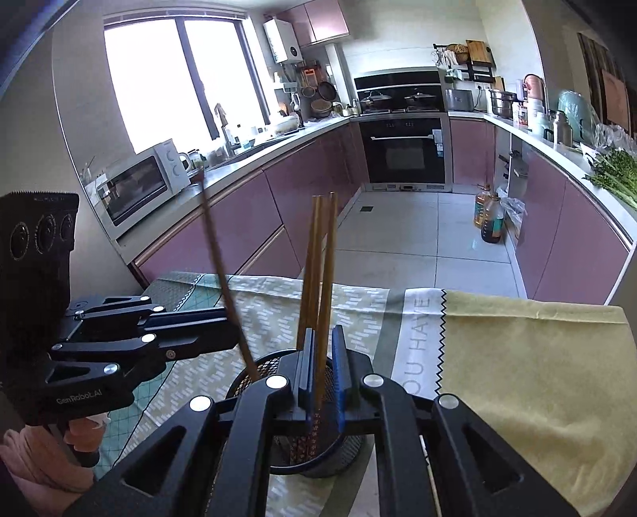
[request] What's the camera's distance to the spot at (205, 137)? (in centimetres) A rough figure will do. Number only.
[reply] 142
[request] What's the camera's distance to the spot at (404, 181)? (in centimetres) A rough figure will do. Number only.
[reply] 215
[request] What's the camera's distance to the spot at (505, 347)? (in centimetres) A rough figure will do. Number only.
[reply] 20
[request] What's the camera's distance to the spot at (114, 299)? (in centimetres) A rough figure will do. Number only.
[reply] 14
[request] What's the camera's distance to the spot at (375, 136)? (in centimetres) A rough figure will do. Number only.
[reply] 196
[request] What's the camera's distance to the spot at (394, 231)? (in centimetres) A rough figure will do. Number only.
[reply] 173
